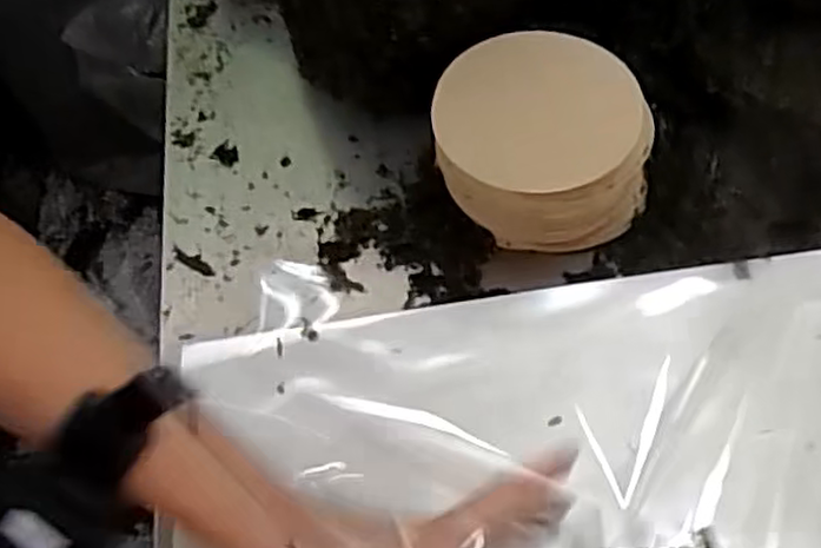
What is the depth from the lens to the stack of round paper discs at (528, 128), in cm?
58.7
